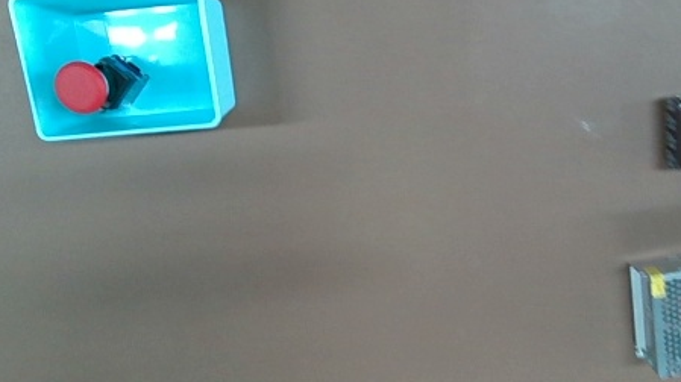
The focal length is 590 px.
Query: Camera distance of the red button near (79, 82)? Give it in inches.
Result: 16.9
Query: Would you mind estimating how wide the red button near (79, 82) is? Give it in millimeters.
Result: 38
